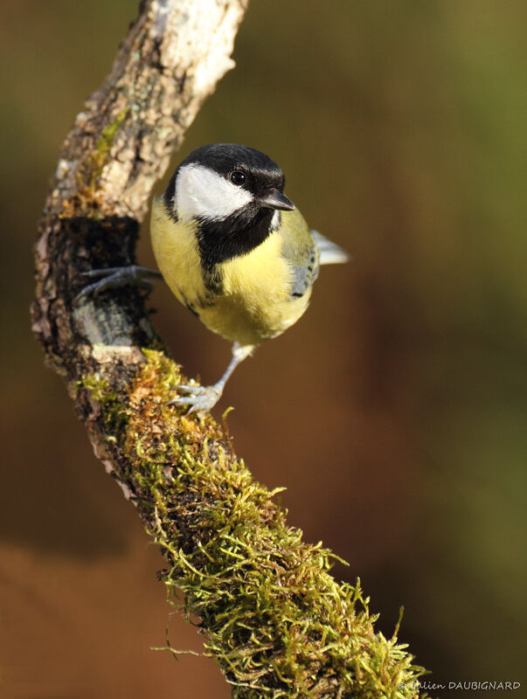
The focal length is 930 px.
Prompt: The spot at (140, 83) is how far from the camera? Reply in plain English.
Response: Close to 31.0 centimeters.

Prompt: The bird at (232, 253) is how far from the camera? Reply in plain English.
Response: Close to 28.5 centimeters.

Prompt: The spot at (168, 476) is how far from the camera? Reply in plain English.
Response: Close to 24.9 centimeters.

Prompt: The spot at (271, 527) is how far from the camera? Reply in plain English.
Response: Close to 24.0 centimeters.

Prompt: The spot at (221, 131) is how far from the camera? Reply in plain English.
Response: Close to 40.4 centimeters.

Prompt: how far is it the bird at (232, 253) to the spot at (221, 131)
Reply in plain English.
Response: Around 13.6 centimeters, point to point.

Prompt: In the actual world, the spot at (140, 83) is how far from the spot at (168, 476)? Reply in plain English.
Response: It comes to 13.7 centimeters.

